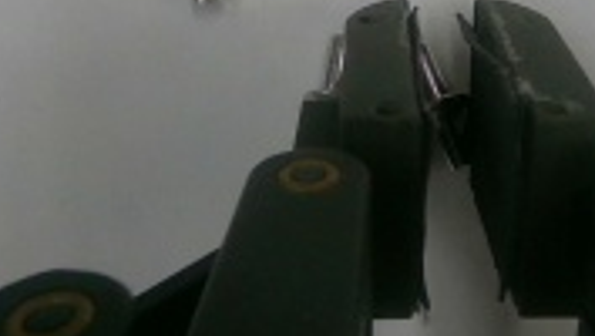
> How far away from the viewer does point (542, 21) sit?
8.7 cm.
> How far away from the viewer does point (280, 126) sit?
11.2 cm.
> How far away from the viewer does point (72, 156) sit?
11.7 cm.
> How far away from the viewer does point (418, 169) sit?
7.5 cm.
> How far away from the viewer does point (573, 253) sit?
7.6 cm.
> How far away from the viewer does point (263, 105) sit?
11.2 cm.
